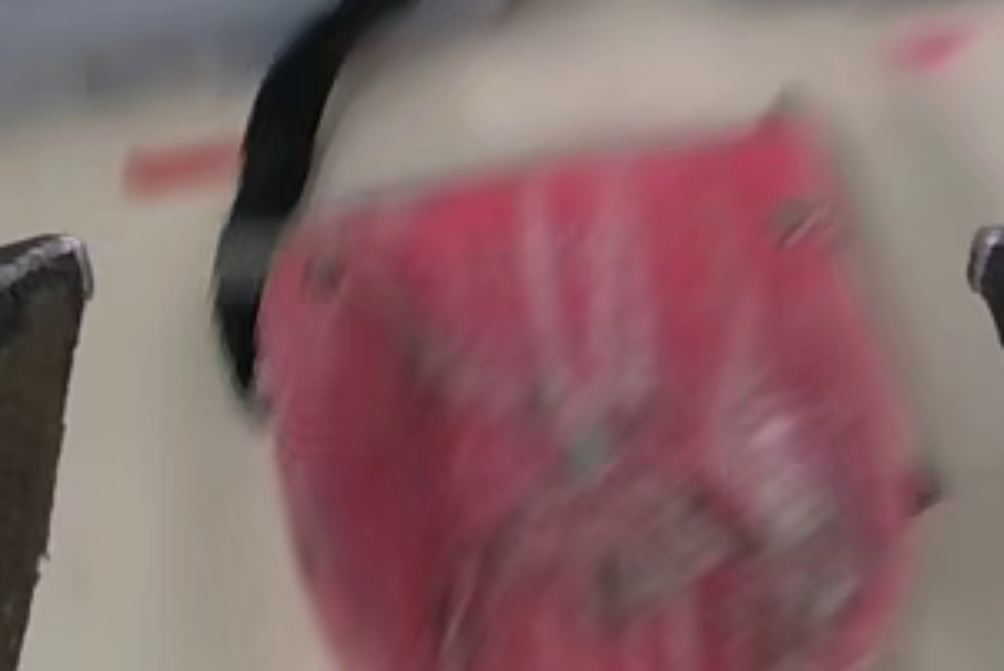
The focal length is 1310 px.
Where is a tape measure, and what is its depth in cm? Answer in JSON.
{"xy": [592, 435], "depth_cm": 11.5}
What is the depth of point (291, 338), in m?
0.12
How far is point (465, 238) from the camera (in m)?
0.12
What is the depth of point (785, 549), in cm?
10.9
